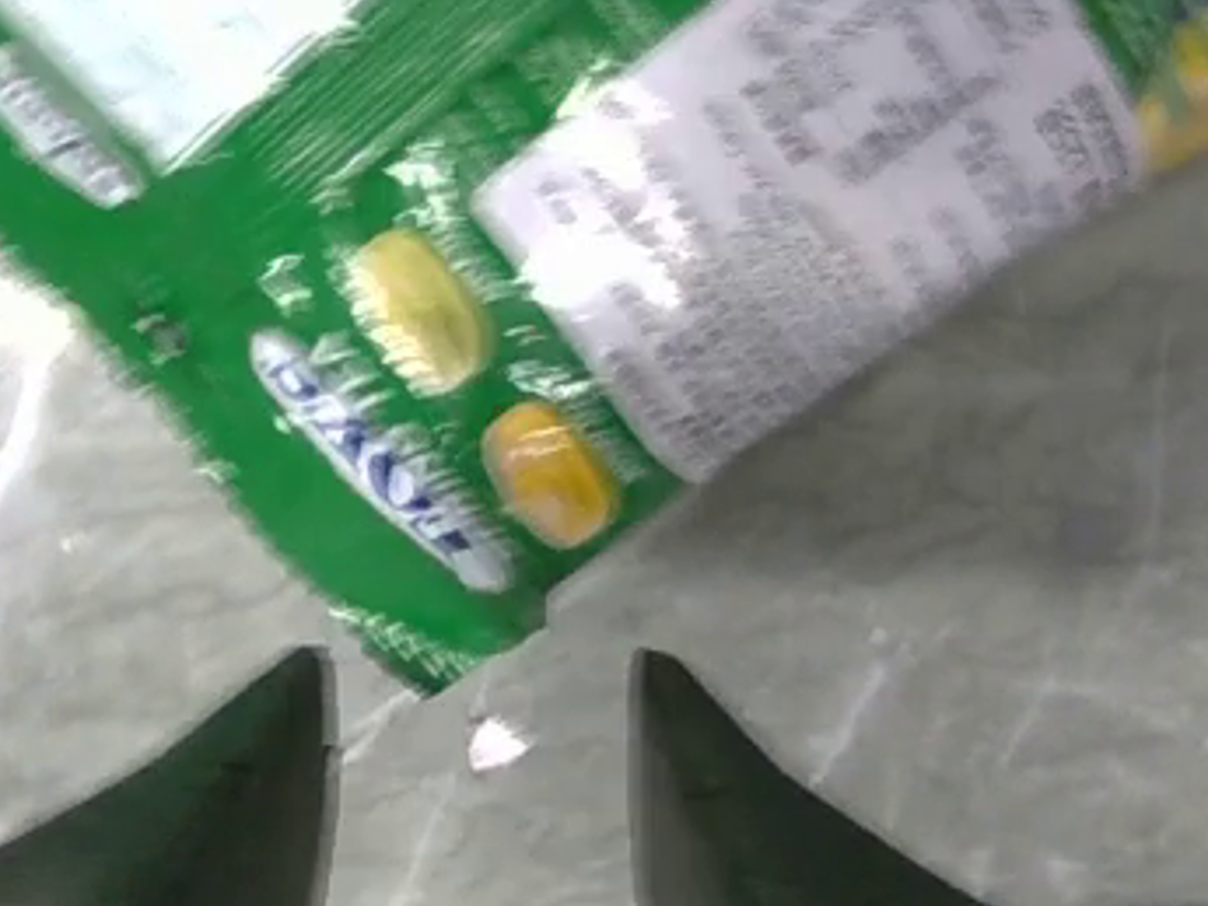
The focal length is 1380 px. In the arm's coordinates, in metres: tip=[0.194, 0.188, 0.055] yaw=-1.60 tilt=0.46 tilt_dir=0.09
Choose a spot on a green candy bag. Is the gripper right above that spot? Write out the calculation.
Green candy bag: pixel (572, 141)
Spot straight below the gripper: (496, 602)
Gap right in the picture ≈ 0.008 m
Gap up in the picture ≈ 0.054 m
Picture right, in the arm's axes = (cos(yaw), sin(yaw)) = (cos(-1.60), sin(-1.60)) = (-0.029, -1.000)
Picture up, in the arm's axes = (-sin(yaw), cos(yaw)) = (1.000, -0.029)
Move = gap right × picture right + gap up × picture up = 0.008 × (-0.029, -1.000) + 0.054 × (1.000, -0.029) = (0.054, -0.010) m
Goal = tip + move = (0.194, 0.188) + (0.054, -0.010) = (0.248, 0.178) m
Length of the move = √(0.054² + (-0.010)²) = 0.055 m
Lined up (within 0.02 m)? 0.055 ≥ 0.02, so no
